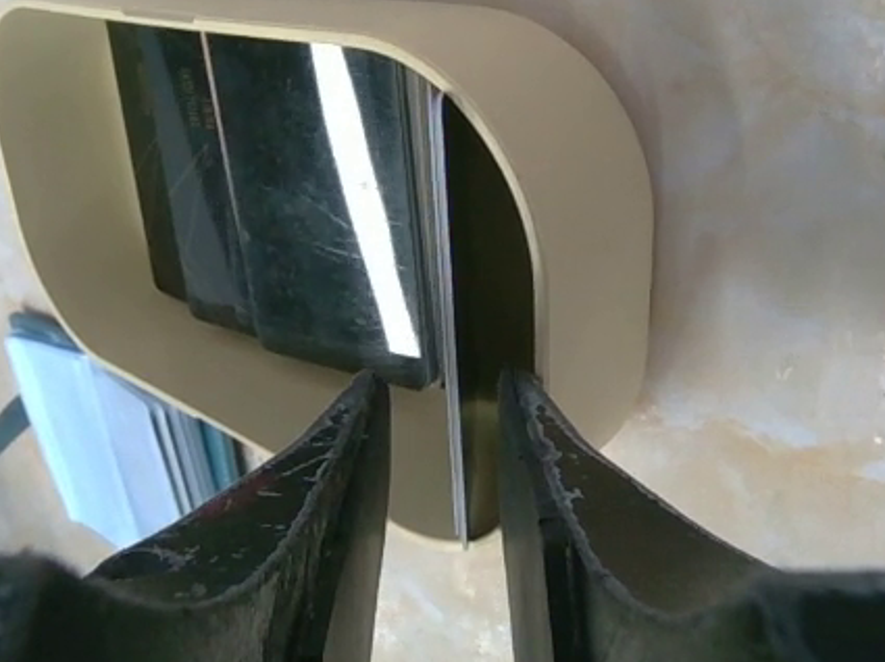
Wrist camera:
<question>In the picture, do the jaws of the gripper sit to the left or to the right of the tan tray at pixel (x=586, y=173)?</question>
<answer>left</answer>
<question>Along the horizontal axis of the image, is the tan tray at pixel (x=586, y=173) left or right of the credit cards at pixel (x=448, y=279)?</question>
<answer>right</answer>
